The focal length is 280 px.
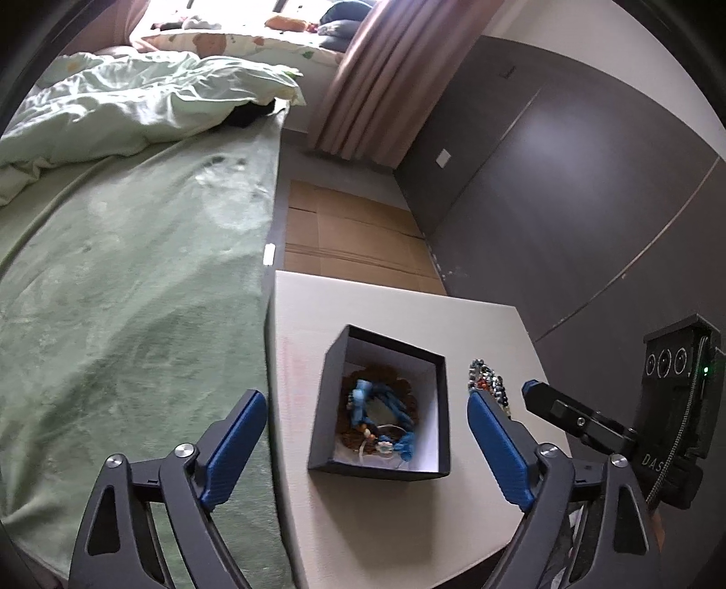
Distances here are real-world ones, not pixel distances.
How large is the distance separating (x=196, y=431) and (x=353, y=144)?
158.0 centimetres

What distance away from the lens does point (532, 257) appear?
790 mm

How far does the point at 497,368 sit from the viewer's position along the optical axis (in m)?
0.369

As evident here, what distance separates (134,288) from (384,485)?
0.304 m

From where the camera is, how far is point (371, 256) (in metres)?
1.091

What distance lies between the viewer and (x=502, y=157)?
888 millimetres

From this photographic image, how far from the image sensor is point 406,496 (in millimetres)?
217

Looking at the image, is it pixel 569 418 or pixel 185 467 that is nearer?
pixel 185 467

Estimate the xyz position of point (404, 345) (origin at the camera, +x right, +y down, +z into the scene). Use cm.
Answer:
(3.4, 2.6, 24.4)

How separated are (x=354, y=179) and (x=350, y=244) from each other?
587 mm

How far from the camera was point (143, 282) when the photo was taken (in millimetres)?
215

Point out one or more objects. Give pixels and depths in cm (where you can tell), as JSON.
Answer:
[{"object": "blue woven bracelet", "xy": [363, 399]}, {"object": "dark wall panel", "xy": [590, 181]}, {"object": "green blanket", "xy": [127, 281], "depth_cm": 20.6}, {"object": "white table", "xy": [399, 313], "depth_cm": 34.6}, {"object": "black box", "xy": [443, 408], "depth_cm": 23.0}, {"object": "thin clear ring", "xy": [386, 446]}]

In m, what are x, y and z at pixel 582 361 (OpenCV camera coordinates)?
(0.606, 0.131, 0.604)

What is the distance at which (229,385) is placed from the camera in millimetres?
212

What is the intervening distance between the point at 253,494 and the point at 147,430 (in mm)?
99

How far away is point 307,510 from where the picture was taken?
7.01 inches

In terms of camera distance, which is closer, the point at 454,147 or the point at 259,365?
the point at 259,365

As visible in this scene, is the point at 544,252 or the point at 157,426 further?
the point at 544,252
